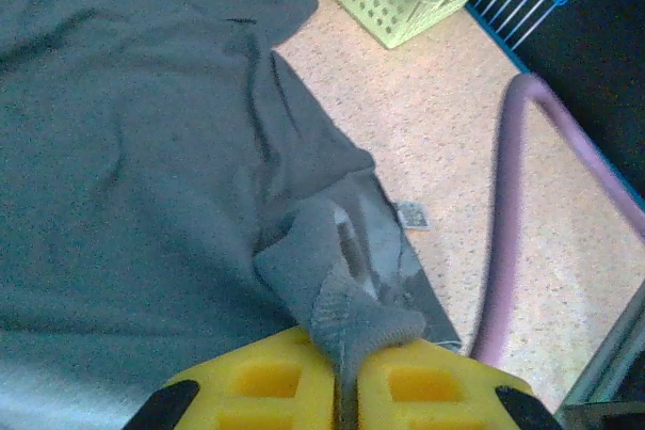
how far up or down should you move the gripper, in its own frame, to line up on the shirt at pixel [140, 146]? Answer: 0.051 meters down
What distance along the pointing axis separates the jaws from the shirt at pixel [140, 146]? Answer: 0.246 meters
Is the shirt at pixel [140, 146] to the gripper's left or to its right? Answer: left
